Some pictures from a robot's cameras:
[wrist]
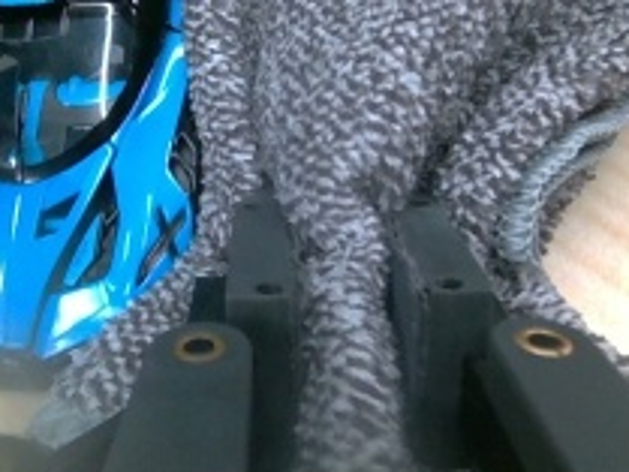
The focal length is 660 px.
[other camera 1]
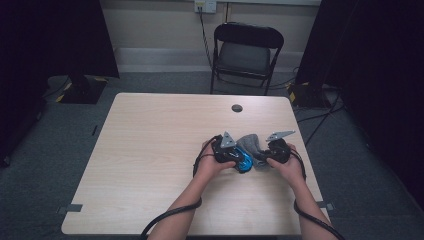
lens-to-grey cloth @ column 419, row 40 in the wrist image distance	8.3 cm
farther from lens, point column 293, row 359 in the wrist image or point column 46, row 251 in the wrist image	Point column 46, row 251 in the wrist image
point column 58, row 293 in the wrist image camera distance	10.9 cm
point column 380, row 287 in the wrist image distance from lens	8.0 cm
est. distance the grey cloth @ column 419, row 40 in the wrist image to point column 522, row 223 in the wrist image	2.8 cm
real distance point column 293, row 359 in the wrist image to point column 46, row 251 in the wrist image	5.9 cm
